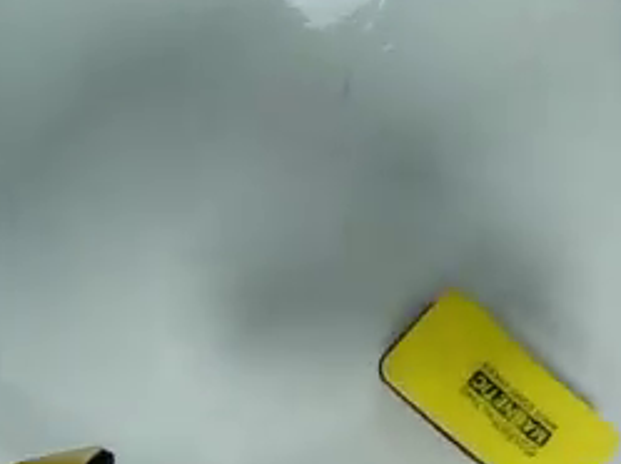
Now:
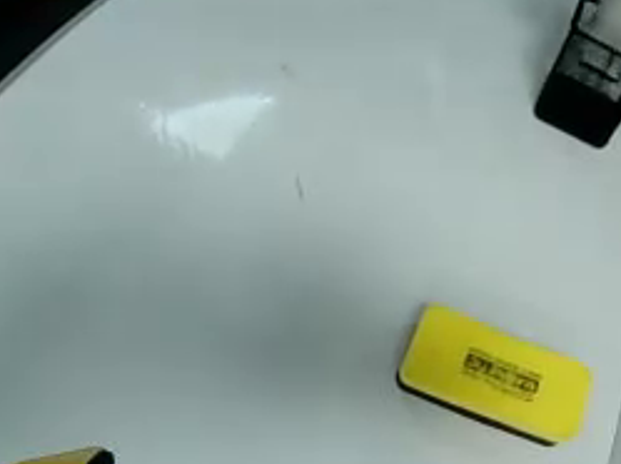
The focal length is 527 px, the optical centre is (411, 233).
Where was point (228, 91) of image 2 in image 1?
out of view
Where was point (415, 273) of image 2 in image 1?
[455, 237]
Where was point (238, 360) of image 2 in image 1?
[200, 275]
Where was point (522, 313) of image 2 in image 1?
[565, 332]
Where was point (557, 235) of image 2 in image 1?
out of view
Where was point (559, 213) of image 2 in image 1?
out of view
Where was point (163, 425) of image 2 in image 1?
[91, 324]
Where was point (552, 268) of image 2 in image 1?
[620, 288]
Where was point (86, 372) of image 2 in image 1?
[30, 234]
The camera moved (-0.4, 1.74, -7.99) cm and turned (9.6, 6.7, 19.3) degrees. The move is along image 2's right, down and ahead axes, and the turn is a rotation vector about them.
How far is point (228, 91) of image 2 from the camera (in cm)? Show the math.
In image 1: out of view, so can't triangulate
Depth by eye: about 39.6 cm
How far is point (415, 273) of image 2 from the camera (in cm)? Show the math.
In image 1: (455, 237)
Lens distortion: small
Corrected for the turn = (455, 237) rotated by (-9.6, -6.7, -19.3) degrees = (408, 320)
Shift in y = 320 - 273 = 47 px
Pixels from centre = 320 - 233 = 87 px
Depth = (focal length * move down - pixels from centre * move ahead) / shift = (527 * 1.74 - 87 * (-7.99)) / 47 = (916.98 - (-695.13)) / 47 = 1612.11 / 47 = 34.3 cm
